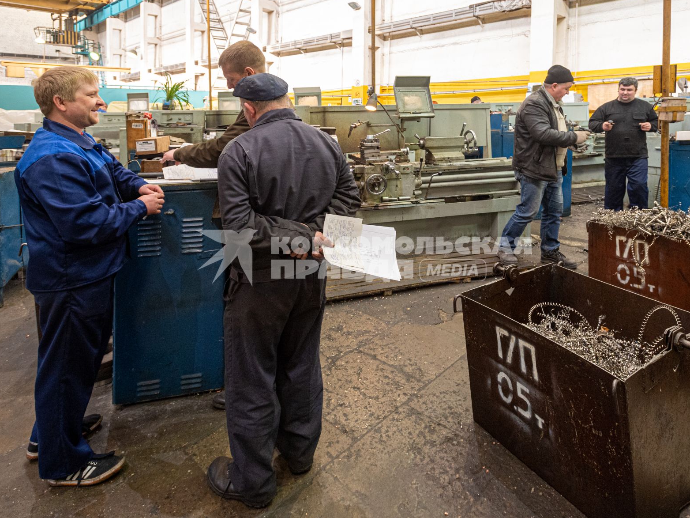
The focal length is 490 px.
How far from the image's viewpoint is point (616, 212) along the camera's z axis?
2.80 meters

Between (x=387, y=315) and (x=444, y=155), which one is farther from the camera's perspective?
(x=444, y=155)

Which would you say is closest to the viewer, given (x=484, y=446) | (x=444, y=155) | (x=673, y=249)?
(x=484, y=446)

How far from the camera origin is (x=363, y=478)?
5.25 ft

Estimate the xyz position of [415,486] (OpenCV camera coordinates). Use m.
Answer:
(0.23, 0.72, 1.56)

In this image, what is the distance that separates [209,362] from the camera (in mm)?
2110

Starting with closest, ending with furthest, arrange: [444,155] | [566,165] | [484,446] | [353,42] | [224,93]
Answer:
[484,446]
[444,155]
[566,165]
[224,93]
[353,42]

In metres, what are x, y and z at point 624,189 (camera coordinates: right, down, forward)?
(2.45, -0.61, 4.22)

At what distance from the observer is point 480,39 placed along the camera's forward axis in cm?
935

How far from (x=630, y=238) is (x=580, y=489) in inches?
61.9

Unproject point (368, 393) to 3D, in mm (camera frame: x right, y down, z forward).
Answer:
(101, 575, 2110)

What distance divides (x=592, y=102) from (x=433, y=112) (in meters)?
5.34

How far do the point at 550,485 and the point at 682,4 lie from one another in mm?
8045

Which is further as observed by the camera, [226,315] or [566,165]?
[566,165]

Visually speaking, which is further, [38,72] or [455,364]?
[38,72]

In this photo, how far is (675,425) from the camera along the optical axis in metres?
1.27

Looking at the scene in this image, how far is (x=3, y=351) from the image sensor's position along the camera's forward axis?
261cm

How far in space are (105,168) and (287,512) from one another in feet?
3.92

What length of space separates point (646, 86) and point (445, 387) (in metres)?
6.86

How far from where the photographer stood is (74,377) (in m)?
1.53

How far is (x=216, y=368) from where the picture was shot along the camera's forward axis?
2.13 meters

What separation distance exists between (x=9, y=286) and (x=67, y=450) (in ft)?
8.56

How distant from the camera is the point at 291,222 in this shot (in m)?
1.36
